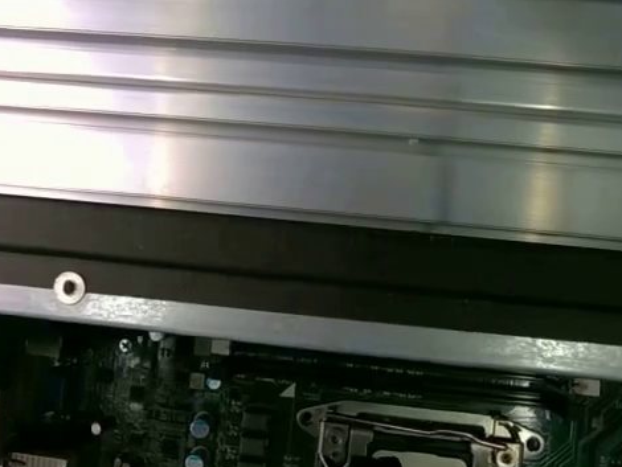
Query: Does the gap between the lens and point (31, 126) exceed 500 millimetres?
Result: No
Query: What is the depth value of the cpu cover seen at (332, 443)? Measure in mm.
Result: Depth: 216 millimetres.
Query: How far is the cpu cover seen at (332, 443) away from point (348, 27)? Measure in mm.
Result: About 192 millimetres apart.
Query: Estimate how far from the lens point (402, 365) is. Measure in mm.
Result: Close to 221 millimetres.
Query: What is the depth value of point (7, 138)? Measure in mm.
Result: Its depth is about 270 millimetres.
